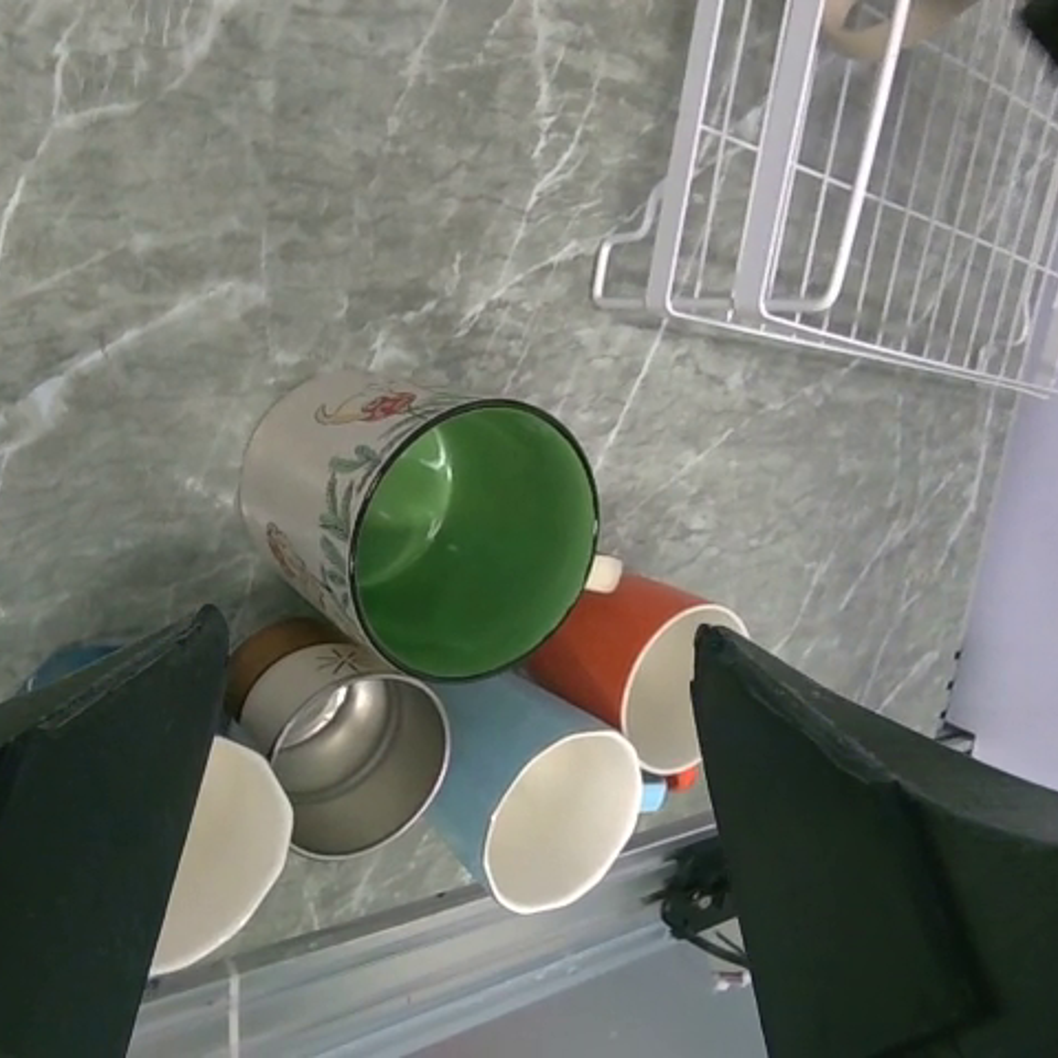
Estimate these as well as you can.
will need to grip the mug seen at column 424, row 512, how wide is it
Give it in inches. The breadth of the mug seen at column 424, row 512 is about 5.5 in.
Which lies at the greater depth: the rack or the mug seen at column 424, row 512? Of the pair the rack and the mug seen at column 424, row 512, the one farther out is the rack.
